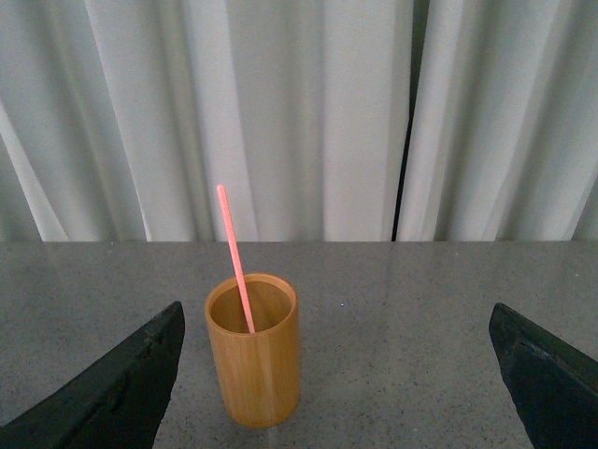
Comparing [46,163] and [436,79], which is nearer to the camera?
[436,79]

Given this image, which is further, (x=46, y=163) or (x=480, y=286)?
(x=46, y=163)

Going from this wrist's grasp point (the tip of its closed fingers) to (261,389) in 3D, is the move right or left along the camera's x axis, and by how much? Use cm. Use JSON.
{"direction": "left", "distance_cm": 4.1}

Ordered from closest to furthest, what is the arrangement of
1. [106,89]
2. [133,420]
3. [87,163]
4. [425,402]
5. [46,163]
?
[133,420]
[425,402]
[106,89]
[46,163]
[87,163]

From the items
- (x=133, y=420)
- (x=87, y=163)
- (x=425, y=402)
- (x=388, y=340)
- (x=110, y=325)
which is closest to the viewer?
(x=133, y=420)

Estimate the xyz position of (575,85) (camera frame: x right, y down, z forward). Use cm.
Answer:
(40.3, -21.0, 53.9)

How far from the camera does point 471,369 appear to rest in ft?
1.337

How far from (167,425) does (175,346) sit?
1.062 feet

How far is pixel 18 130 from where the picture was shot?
0.538m

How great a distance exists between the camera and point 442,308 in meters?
0.494

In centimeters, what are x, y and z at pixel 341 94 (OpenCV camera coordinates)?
(5.8, -18.8, 51.7)

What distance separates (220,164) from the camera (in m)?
0.574

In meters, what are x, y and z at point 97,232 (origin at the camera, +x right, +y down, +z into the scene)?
(-0.363, 0.006, 0.664)

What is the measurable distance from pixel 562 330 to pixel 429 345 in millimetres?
175

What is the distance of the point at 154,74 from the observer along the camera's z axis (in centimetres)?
51.7

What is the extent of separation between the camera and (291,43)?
0.507m

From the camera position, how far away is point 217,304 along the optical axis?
0.331 m

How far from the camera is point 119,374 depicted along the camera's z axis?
0.071 m

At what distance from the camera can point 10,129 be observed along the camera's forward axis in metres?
0.535

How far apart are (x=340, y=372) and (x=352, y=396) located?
3.1cm

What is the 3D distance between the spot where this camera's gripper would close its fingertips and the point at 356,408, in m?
0.314

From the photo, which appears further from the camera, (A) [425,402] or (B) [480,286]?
(B) [480,286]

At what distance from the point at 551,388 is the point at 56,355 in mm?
507

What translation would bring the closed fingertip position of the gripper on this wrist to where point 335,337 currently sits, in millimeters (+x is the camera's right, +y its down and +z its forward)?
(36, 109, 351)

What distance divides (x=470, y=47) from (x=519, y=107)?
4.26 inches

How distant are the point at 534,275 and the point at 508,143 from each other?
0.201m

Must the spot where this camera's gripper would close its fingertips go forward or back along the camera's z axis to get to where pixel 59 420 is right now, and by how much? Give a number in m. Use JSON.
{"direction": "back", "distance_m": 0.040}
